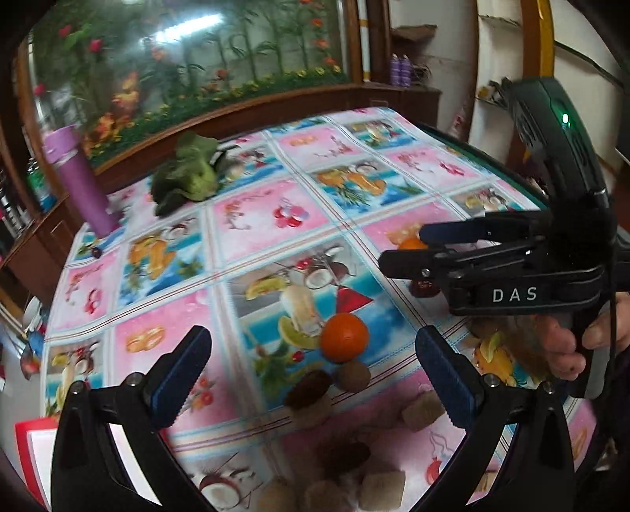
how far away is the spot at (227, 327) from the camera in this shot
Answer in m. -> Roughly 0.19 meters
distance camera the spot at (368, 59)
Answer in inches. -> Roughly 45 inches
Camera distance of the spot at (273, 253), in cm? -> Roughly 24 centimeters
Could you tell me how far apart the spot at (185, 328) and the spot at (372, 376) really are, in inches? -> Roughly 6 inches
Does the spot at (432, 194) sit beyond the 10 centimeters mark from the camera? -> Yes
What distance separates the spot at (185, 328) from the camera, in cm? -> Roughly 19 centimeters
